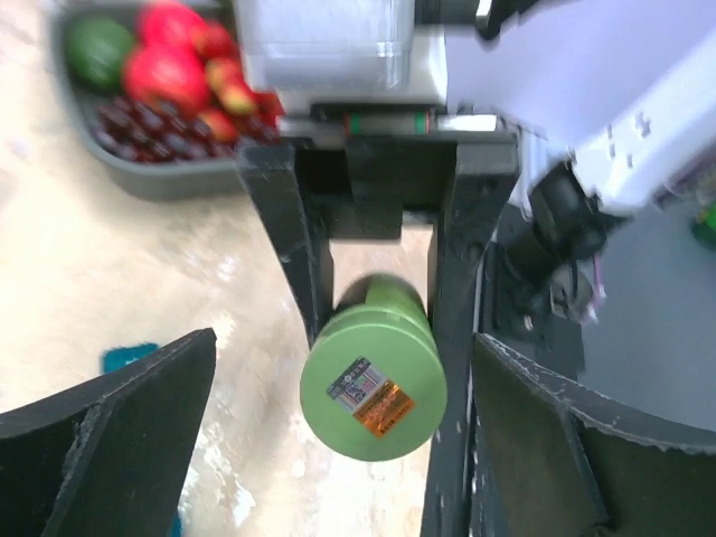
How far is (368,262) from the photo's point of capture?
46.6 cm

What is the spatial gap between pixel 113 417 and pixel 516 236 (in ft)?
1.629

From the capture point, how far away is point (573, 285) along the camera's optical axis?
0.525m

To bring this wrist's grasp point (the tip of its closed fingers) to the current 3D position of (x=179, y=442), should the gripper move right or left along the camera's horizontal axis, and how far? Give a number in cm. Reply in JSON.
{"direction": "left", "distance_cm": 4.3}

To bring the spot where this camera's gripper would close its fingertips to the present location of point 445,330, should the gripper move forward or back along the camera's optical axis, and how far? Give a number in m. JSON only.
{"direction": "forward", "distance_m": 0.046}

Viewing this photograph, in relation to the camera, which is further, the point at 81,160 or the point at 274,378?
the point at 81,160

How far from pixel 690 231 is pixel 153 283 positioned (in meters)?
0.772

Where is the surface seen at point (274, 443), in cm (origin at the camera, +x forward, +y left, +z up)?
(34.3, 7.1, -13.5)

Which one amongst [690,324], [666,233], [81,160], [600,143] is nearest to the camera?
[600,143]

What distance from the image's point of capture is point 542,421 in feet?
0.294

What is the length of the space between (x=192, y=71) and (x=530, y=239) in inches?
15.55

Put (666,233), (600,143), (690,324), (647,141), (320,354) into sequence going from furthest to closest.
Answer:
(666,233) → (690,324) → (600,143) → (647,141) → (320,354)

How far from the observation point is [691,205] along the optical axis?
721 millimetres

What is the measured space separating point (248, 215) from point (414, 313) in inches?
12.47

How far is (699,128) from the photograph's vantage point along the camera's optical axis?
0.322 m

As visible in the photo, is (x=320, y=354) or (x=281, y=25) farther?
(x=320, y=354)

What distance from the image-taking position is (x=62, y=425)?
74 millimetres

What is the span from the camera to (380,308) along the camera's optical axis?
16.3cm

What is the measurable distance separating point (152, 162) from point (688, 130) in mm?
440

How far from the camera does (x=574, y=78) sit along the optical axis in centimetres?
62.6

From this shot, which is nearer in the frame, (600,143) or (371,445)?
(371,445)

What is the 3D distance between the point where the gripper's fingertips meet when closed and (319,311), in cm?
4.8

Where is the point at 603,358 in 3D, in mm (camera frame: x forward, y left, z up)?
(488, -269, -98)

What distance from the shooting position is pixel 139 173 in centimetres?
36.5

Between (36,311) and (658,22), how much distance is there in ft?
2.471

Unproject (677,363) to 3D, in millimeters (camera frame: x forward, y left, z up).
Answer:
(522, -378, -110)

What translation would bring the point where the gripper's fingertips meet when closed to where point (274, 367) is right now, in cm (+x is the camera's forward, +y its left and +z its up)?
(22.6, 7.0, -5.8)
